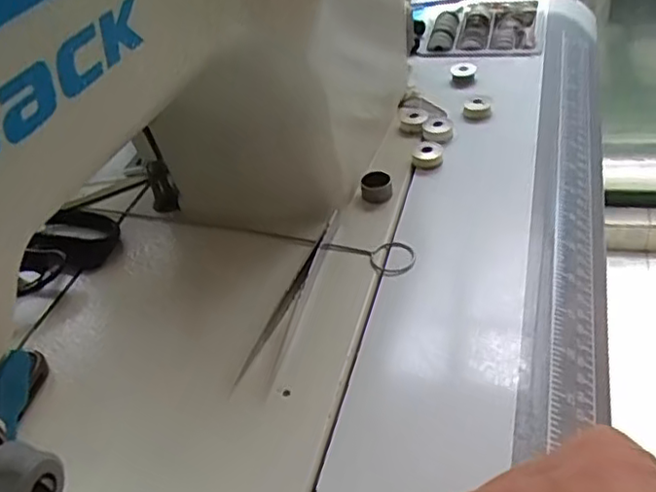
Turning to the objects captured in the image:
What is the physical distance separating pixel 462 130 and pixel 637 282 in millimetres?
1126

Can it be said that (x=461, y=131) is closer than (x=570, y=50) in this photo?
Yes

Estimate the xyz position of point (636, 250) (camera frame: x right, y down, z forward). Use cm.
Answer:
(66.3, 0.9, 138.6)

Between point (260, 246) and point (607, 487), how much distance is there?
9.63 inches

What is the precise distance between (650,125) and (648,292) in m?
0.542

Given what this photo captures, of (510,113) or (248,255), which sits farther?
(510,113)

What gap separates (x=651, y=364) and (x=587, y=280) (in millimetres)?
1260

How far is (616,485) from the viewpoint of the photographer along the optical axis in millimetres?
180

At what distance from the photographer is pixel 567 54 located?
1.664 ft

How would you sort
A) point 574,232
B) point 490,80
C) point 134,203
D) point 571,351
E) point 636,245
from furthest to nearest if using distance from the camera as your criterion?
1. point 636,245
2. point 490,80
3. point 134,203
4. point 574,232
5. point 571,351

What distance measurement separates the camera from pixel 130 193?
1.434ft

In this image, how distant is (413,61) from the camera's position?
0.532m

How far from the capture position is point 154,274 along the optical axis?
38.0 cm

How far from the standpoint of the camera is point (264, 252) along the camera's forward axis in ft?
1.247

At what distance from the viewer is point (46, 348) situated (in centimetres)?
34.3

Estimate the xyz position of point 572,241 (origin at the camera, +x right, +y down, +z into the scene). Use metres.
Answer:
(0.137, -0.002, 0.360)

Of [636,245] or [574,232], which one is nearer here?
[574,232]

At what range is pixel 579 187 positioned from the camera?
39.4cm

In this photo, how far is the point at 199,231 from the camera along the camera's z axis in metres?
0.398

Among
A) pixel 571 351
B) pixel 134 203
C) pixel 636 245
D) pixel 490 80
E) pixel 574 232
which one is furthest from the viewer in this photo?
pixel 636 245

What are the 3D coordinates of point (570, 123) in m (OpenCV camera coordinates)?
(0.166, -0.084, 0.442)

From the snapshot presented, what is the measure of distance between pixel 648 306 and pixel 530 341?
1.271 metres

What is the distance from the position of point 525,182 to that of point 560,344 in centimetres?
17.6
